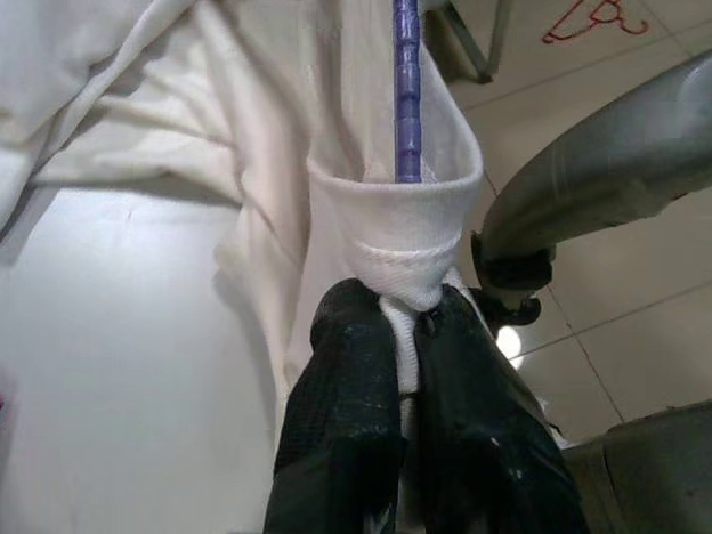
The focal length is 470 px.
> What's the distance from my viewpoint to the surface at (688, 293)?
88.0 cm
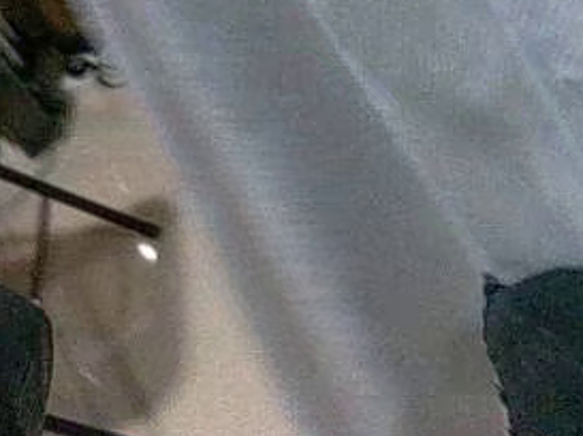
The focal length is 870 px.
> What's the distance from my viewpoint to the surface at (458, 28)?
9.4 cm
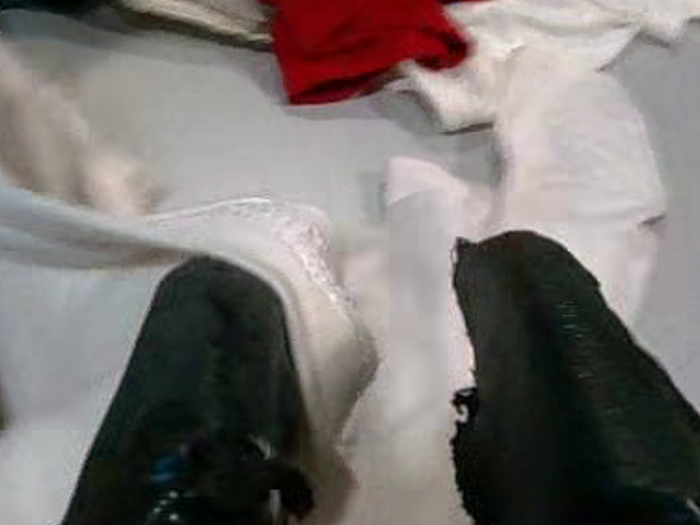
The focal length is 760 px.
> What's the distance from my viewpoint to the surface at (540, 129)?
44.2 cm
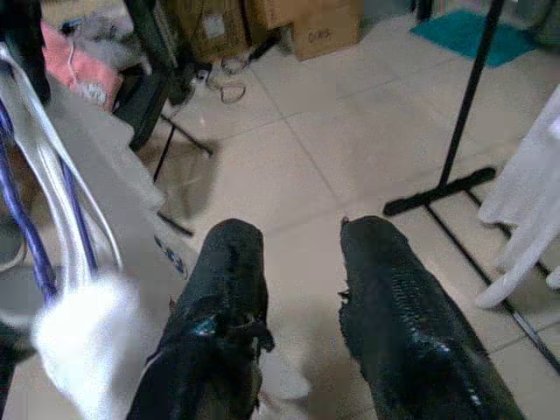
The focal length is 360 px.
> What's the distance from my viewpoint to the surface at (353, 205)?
111.8 cm
